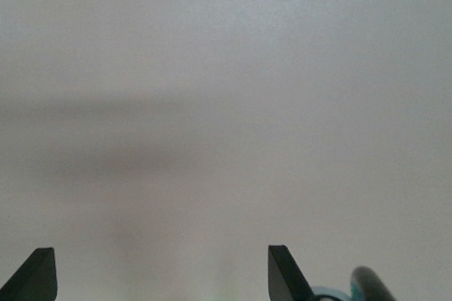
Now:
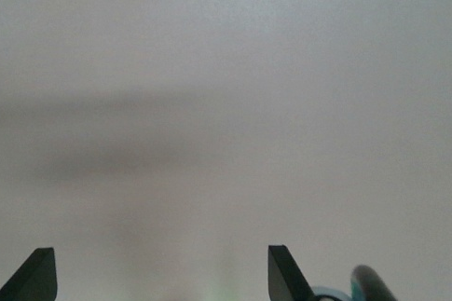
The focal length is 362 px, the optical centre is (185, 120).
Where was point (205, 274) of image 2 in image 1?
[203, 280]
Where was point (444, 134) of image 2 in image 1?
[441, 147]
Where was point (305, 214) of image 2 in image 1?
[304, 223]
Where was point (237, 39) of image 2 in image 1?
[242, 49]
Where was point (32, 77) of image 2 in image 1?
[37, 80]
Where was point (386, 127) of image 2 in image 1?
[385, 138]
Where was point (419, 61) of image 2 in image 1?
[419, 75]
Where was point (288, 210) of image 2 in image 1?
[287, 218]
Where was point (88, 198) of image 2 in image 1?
[88, 202]
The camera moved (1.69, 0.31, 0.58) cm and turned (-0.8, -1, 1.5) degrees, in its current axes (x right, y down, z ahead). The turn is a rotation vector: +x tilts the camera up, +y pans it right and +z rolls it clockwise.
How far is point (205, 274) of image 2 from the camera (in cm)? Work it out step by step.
Same point in image 1: (203, 280)
Lens distortion: small
Without the rotation = (203, 280) rotated by (0.8, 1, -1.5) degrees = (213, 274)
Shift in x = 213 - 205 = 8 px, too small to triangulate
Depth ≈ 70.3 cm
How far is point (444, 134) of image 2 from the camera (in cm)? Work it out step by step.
Same point in image 1: (441, 147)
Lens distortion: small
Without the rotation = (441, 147) rotated by (0.8, 1, -1.5) degrees = (451, 135)
Shift in x = 451 - 444 = 7 px, too small to triangulate
Depth ≈ 61.6 cm
